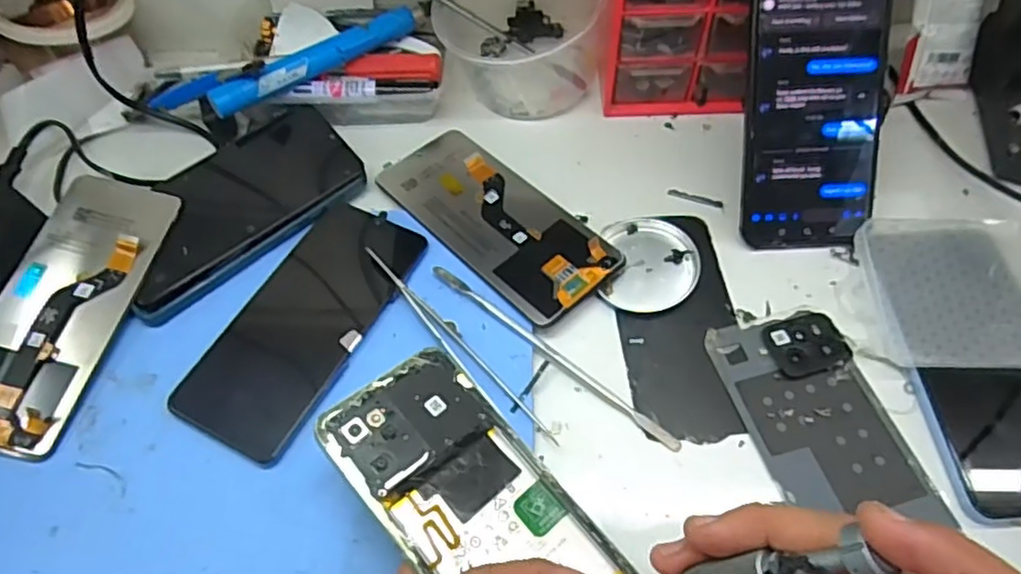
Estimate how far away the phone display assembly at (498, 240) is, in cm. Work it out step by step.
Edge pixels: (418, 148), (586, 297)
Real size ≈ 14.3 cm
Size in pixels = √((586 - 418)² + (297 - 148)²) = 225 px
Focal length ≈ 650 px
Distance from the camera = focal length × real size / size in pixels = 650 × 14.3 / 225 = 41.3 cm
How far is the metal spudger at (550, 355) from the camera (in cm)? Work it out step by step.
Edge pixels: (433, 266), (679, 449)
Real size ≈ 17.1 cm
Size in pixels = √((679 - 433)² + (449 - 266)²) = 307 px
Distance from the camera = focal length × real size / size in pixels = 650 × 17.1 / 307 = 36.2 cm
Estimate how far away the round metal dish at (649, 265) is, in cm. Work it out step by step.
Edge pixels: (599, 290), (693, 290)
Real size ≈ 5.7 cm
Size in pixels = 693 - 599 = 94 px
Distance from the camera = focal length × real size / size in pixels = 650 × 5.7 / 94 = 39.4 cm
